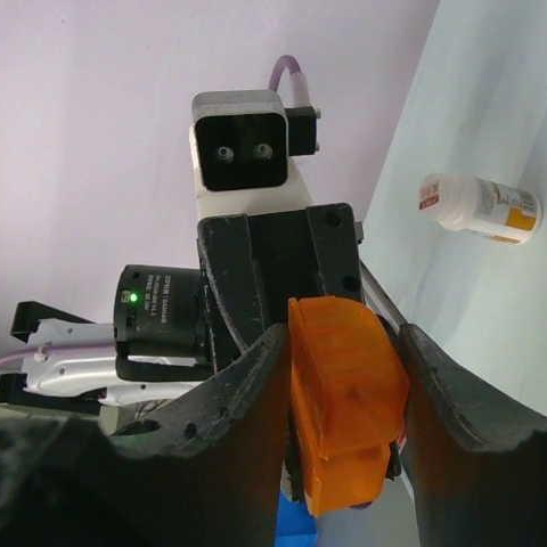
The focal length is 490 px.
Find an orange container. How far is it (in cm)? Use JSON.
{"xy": [349, 378], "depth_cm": 12.0}
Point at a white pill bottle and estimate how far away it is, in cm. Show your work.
Location: (476, 205)
Edge pixels: (420, 194), (540, 221)
Size in the image = sqrt((540 - 420)^2 + (221 - 194)^2) = 123 px
Real size ≈ 11.2 cm
Distance from the camera = focal length * real size / size in the image = 490 * 11.2 / 123 = 44.6 cm
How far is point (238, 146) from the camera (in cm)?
22.2
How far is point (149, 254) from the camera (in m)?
0.754
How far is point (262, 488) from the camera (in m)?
0.092
